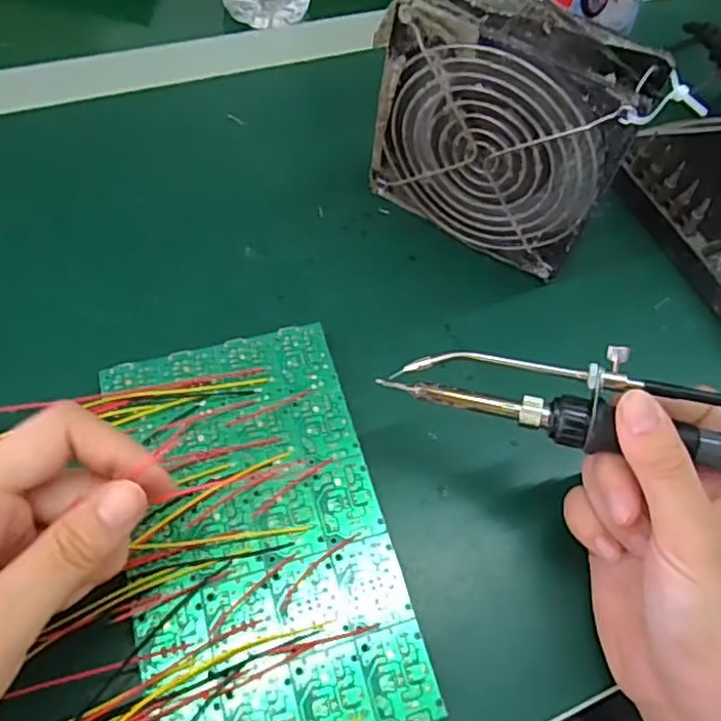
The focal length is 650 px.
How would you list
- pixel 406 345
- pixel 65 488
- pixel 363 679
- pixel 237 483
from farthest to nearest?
pixel 406 345
pixel 237 483
pixel 363 679
pixel 65 488

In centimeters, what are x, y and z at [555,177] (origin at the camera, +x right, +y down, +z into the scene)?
(9.1, -8.5, 30.1)

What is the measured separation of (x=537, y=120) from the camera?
28.5 cm

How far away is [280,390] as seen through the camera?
0.983 feet

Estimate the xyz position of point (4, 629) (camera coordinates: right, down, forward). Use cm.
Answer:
(-9.7, 7.3, 18.3)

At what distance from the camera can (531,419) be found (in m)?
0.251

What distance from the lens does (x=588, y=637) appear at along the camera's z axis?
10.48 inches

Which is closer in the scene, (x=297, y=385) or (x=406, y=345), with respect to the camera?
(x=297, y=385)

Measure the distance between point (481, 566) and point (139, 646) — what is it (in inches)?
5.50

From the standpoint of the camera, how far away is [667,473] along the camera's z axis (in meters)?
0.225

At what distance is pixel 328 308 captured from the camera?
0.340 m

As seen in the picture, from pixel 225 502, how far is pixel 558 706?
15.5cm

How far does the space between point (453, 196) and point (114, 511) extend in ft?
0.761

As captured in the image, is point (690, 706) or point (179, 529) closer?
point (690, 706)

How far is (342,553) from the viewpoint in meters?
0.268

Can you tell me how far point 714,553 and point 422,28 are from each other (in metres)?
0.240

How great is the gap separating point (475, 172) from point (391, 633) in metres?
0.217

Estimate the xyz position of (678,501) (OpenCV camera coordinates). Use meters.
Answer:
(0.109, 0.048, 0.223)

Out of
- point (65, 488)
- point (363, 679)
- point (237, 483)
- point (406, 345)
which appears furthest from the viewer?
point (406, 345)

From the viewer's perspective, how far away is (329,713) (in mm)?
240

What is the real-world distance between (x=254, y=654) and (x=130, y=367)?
0.440 feet

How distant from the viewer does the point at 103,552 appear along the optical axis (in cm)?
20.3

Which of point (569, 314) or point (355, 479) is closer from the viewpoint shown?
point (355, 479)
